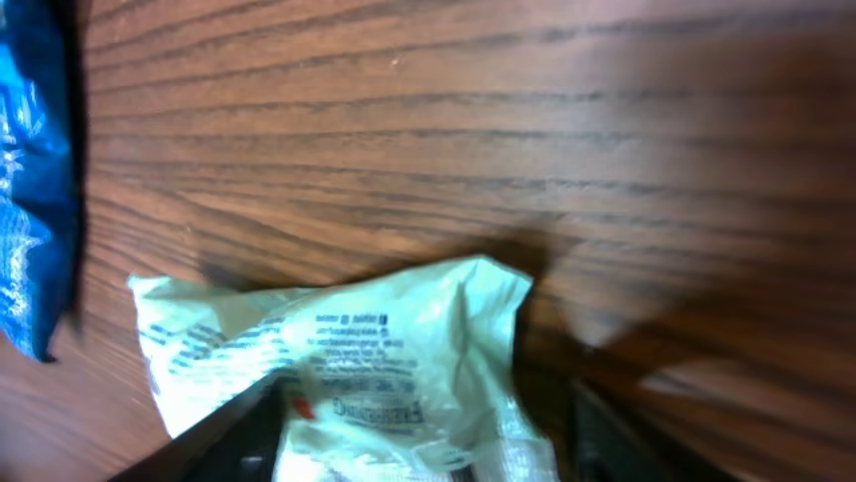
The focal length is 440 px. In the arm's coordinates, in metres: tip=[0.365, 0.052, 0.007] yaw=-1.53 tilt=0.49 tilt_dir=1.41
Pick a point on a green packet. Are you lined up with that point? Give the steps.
Green packet: pixel (388, 347)
Going straight down, the gripper lands at: (423, 398)
Offset right in the image: about -0.008 m
Offset up in the image: about 0.011 m
Image right, in the arm's axes = (cos(yaw), sin(yaw)) = (cos(-1.53), sin(-1.53)) = (0.041, -0.999)
Image up, in the arm's axes = (-sin(yaw), cos(yaw)) = (0.999, 0.041)
Move = offset right * image right + offset up * image up = -0.008 * (0.041, -0.999) + 0.011 * (0.999, 0.041) = (0.011, 0.008) m
New position = tip + move = (0.365, 0.052) + (0.011, 0.008) = (0.376, 0.060) m
Length of the move = sqrt(0.011^2 + 0.008^2) = 0.014 m
Lined up (within 0.02 m)? 0.014 < 0.02, so yes
